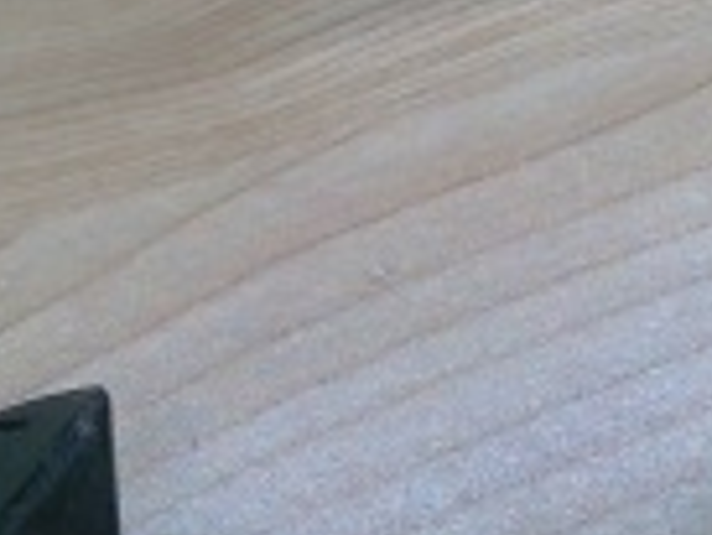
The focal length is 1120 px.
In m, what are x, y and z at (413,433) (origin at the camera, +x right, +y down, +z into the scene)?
(0.006, 0.017, 0.113)

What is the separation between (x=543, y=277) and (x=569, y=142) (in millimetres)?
20

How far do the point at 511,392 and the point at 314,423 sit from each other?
0.021 metres

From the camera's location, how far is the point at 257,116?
0.455 feet

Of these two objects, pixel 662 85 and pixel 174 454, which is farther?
pixel 662 85

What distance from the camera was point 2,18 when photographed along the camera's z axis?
0.149m

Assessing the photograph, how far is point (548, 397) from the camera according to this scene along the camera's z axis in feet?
0.378

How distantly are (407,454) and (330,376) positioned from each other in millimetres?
12

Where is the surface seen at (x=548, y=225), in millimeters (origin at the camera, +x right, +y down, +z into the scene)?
(22, -4, 128)

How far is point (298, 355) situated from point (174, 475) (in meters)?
0.018

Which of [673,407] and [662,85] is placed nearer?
[673,407]

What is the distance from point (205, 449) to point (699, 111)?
7.2 cm

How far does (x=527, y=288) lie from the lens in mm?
123

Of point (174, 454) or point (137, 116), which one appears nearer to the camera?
point (174, 454)

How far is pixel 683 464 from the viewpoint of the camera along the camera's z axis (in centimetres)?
11.0

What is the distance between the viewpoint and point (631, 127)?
0.137m

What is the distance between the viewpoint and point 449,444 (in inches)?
4.42

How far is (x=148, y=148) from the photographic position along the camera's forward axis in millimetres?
136

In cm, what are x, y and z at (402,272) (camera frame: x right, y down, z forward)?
(0.5, 0.1, 12.5)

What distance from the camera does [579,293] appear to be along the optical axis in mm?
123
